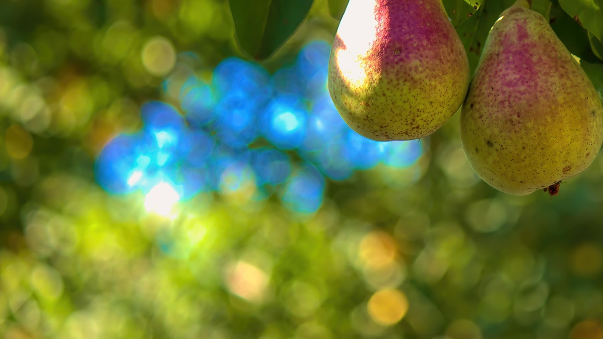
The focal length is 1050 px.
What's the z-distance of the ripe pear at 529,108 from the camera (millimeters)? That's 480mm.
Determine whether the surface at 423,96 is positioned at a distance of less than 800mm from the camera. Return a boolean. True
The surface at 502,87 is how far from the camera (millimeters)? 486mm, roughly.
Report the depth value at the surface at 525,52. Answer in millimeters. The surface at 525,52 sits about 499mm away.
